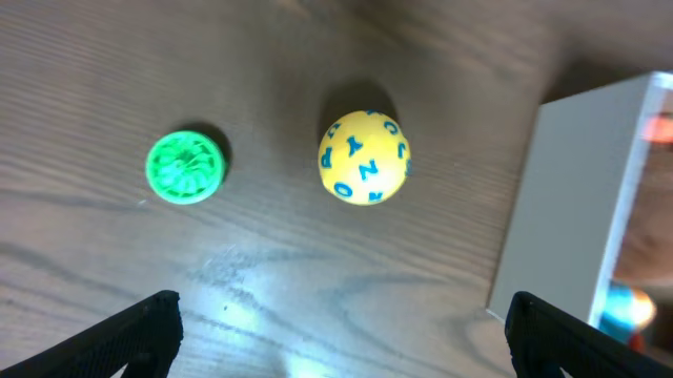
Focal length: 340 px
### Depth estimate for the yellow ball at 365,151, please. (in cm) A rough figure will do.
About 21cm.

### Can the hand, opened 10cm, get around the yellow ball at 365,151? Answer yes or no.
Yes

